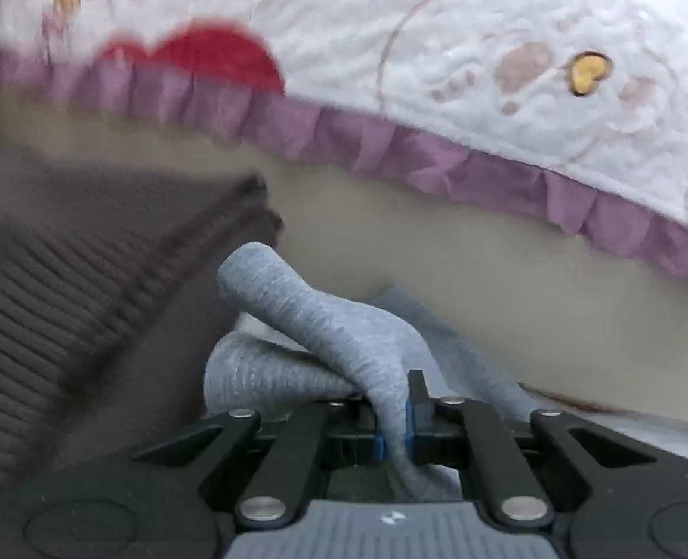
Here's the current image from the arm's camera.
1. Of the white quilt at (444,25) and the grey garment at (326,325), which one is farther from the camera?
white quilt
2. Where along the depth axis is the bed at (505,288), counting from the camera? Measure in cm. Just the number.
36.9
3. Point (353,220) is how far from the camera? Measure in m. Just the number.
0.372
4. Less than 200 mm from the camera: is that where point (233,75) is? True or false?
false
